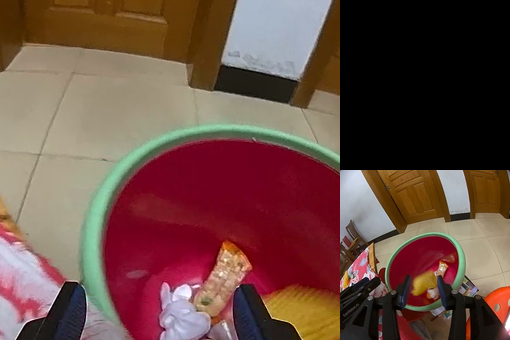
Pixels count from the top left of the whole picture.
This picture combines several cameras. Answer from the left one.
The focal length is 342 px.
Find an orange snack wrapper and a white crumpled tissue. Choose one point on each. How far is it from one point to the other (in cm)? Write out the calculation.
Orange snack wrapper: at (226, 275), depth ≈ 43.0 cm
White crumpled tissue: at (181, 316), depth ≈ 40.8 cm
Gap in the image plane ≈ 7.5 cm
Depth gap = 43.0 - 40.8 = 2.2 cm
Distance = sqrt(gap in the image plane^2 + depth gap^2) = sqrt(7.5^2 + 2.2^2) = 7.8 cm
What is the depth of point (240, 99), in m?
1.334
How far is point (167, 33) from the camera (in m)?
1.360
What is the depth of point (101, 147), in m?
1.038
